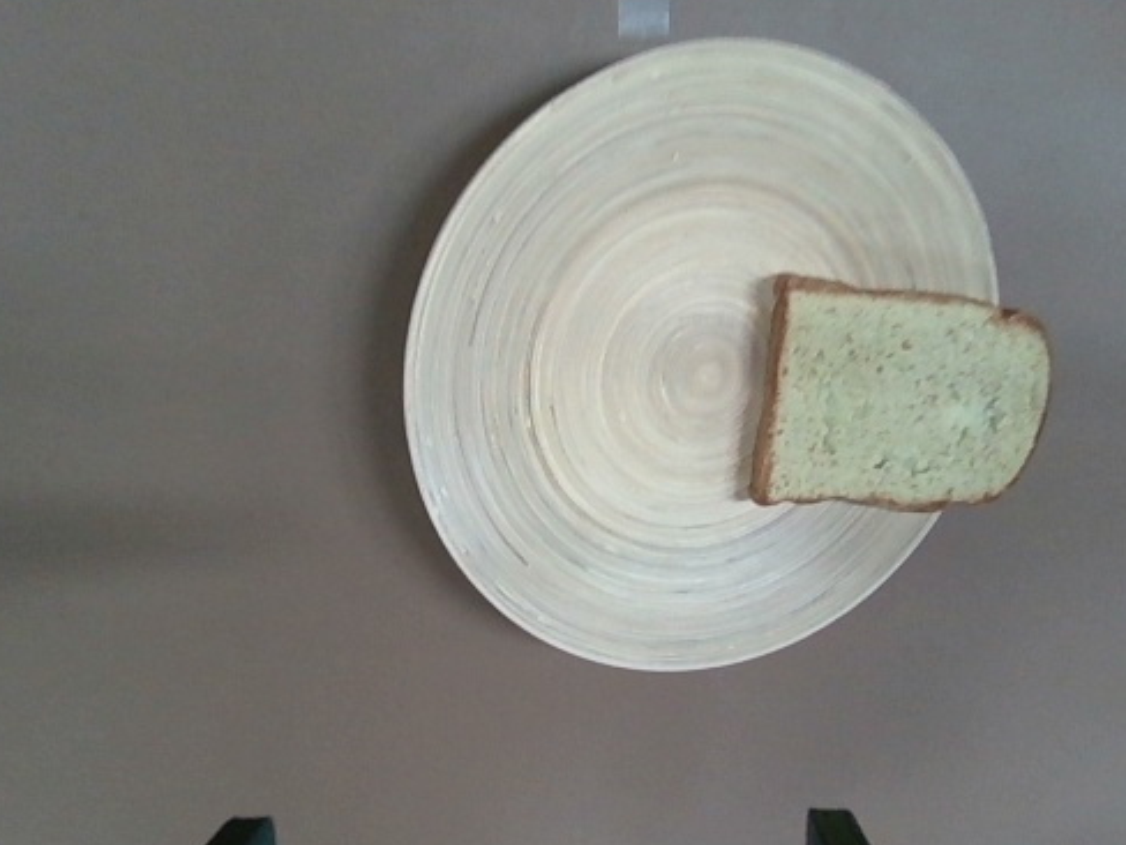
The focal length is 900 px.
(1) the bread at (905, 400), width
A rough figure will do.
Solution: About 14 cm
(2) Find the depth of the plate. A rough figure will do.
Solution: About 43 cm
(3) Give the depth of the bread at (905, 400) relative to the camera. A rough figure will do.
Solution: About 45 cm
